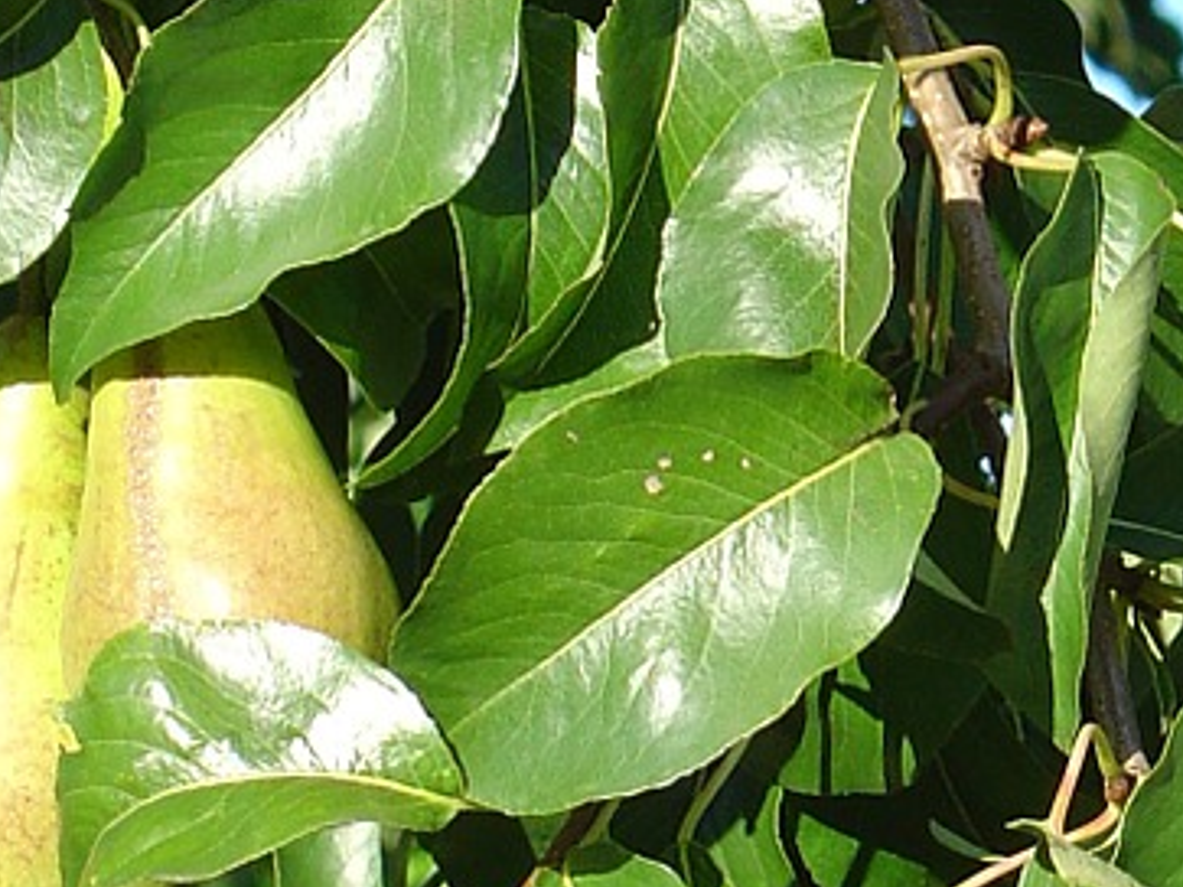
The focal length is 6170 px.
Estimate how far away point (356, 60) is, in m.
0.960
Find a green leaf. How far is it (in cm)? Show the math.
Position in the image: (1077, 405)
Edge pixels: (1054, 732), (1109, 158)
Size in pixels = sqrt((1109 - 1054)**2 + (732 - 158)**2) = 577 px
Real size ~ 8.9 cm
Depth = focal length * real size / size in pixels = 6170 * 8.9 / 577 = 95.2 cm
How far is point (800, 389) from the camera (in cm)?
94.0
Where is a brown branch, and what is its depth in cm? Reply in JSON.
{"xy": [897, 14], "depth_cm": 103.7}
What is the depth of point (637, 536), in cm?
93.1
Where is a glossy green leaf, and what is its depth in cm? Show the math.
Position in the image: (666, 575)
Edge pixels: (441, 725), (891, 419)
Size in pixels = sqrt((891 - 441)**2 + (725 - 419)**2) = 544 px
Real size ~ 8.2 cm
Depth = focal length * real size / size in pixels = 6170 * 8.2 / 544 = 93.0 cm
